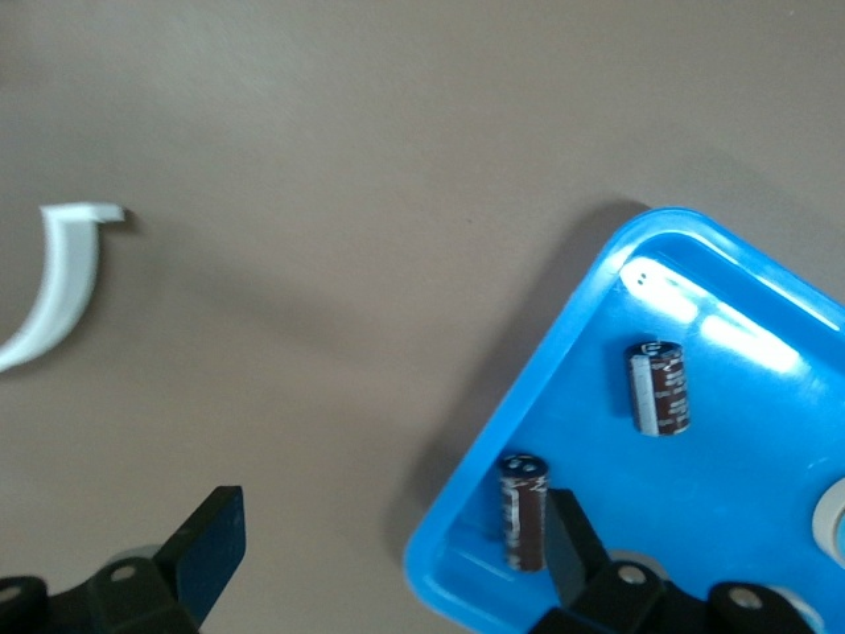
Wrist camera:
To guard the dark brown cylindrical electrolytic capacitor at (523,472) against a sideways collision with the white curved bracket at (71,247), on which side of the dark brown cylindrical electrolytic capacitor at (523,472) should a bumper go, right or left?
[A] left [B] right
A
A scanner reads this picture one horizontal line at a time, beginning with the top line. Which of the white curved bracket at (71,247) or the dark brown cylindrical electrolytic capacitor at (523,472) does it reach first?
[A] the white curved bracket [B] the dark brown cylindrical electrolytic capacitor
A
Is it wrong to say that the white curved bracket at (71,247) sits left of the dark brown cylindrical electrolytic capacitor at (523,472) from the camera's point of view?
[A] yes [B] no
B
